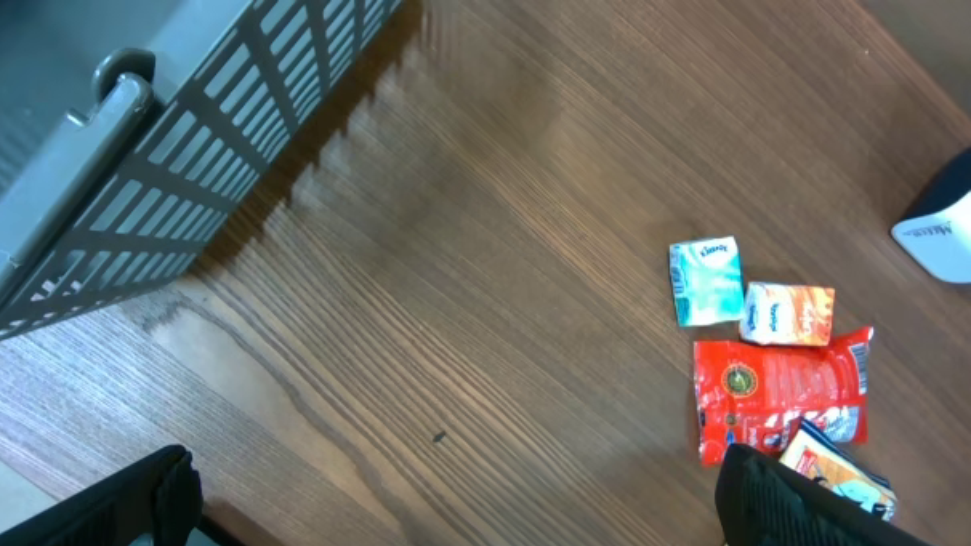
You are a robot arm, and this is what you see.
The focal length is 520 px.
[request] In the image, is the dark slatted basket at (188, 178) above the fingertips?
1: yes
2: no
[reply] 1
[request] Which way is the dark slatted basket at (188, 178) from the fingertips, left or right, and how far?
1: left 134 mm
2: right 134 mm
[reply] 1
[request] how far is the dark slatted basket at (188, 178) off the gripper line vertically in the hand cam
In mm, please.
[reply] Up 9 mm.
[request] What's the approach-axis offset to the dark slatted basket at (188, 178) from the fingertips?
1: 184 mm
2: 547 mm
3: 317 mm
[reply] 1
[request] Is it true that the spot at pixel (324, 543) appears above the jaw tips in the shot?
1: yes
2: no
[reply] 2
